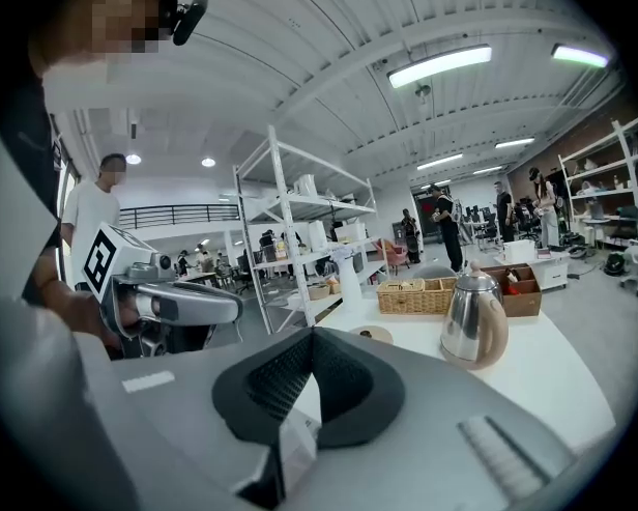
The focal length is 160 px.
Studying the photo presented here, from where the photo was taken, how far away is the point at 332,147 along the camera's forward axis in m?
2.728

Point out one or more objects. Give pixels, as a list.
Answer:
- kettle [473, 318]

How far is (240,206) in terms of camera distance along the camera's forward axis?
1.292m

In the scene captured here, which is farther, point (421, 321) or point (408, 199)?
point (408, 199)

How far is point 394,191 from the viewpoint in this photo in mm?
5074

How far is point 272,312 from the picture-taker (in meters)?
2.248

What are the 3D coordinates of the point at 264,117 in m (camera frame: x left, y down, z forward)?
(0.681, -1.743, 1.531)

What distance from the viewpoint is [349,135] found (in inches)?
94.89

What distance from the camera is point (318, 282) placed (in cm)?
142.3

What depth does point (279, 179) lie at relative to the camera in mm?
948

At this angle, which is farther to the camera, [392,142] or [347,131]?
[392,142]

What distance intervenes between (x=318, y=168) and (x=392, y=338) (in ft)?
5.234

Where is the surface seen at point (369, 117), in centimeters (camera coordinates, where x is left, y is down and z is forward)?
(-82.3, -221.6, 197.7)

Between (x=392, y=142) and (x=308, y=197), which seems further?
(x=392, y=142)

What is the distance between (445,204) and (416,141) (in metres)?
1.678

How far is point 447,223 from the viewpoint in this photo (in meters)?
2.422

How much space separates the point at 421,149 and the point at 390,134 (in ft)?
4.542

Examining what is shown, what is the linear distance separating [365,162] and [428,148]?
1704mm
